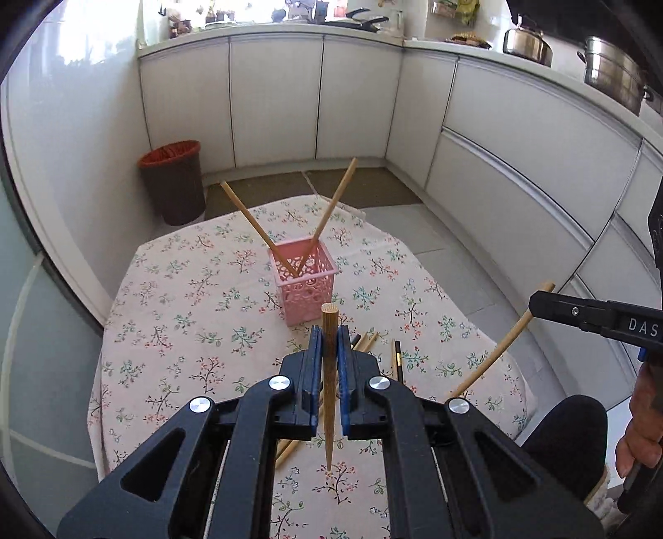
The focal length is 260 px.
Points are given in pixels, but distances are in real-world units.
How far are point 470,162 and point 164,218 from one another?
4.067 ft

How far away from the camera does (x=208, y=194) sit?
108.1 cm

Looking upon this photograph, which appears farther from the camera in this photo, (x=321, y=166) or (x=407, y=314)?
(x=321, y=166)

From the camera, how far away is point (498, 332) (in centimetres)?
68.3

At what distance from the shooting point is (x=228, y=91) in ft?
2.67

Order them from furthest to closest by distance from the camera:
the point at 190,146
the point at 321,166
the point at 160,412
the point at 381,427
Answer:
the point at 321,166 > the point at 190,146 > the point at 160,412 > the point at 381,427

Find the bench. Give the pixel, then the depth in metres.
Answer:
[187, 315], 0.360 metres

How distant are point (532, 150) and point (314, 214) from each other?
0.67 m

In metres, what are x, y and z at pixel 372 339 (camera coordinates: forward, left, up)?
(0.360, -0.061, -0.099)

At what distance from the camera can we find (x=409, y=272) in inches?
18.26

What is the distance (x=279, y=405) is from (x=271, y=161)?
4.123ft

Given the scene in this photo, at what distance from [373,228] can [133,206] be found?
83.9cm

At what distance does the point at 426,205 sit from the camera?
1.15 m

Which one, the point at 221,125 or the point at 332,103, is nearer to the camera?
the point at 221,125

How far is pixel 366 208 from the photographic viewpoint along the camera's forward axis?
107.3 centimetres

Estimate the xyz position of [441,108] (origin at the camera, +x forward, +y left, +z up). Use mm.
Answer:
(805, -446, 656)

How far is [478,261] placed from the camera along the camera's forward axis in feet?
2.92

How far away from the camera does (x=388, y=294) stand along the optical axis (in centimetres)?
42.4
